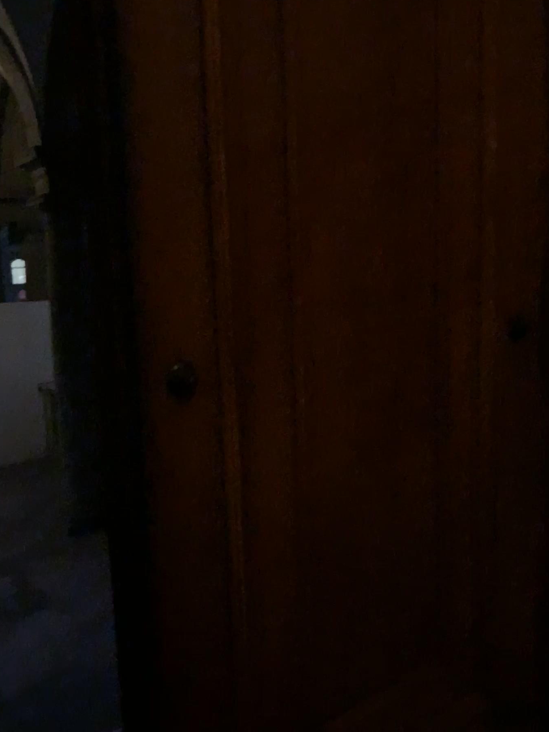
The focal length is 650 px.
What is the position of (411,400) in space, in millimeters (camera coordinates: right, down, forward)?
(320, 80, 1531)

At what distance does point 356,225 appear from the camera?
4.50 feet

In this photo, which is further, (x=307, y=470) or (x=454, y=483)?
(x=454, y=483)

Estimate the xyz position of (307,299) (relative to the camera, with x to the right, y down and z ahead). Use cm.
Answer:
(7, -13, 131)

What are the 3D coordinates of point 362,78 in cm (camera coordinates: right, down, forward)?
(18, -59, 134)

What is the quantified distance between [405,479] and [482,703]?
2.36 ft

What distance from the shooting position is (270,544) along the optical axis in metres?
1.30

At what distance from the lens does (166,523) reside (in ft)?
3.76

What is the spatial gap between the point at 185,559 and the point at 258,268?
55cm

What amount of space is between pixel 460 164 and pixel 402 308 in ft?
1.25

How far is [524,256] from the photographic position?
174 centimetres

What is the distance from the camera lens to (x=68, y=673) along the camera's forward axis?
3.99 metres

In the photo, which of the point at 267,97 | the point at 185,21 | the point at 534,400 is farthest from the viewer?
the point at 534,400

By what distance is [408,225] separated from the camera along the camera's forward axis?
146 centimetres

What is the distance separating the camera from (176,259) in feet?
3.62

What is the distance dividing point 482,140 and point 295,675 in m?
1.29

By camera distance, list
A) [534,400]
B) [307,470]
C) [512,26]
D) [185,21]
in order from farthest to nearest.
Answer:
[534,400]
[512,26]
[307,470]
[185,21]

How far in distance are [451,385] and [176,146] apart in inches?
35.2

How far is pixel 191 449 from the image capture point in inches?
45.7

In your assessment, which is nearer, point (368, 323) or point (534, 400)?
point (368, 323)

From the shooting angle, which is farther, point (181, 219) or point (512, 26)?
point (512, 26)

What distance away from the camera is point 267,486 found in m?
1.29

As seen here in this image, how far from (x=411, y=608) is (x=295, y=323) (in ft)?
2.62
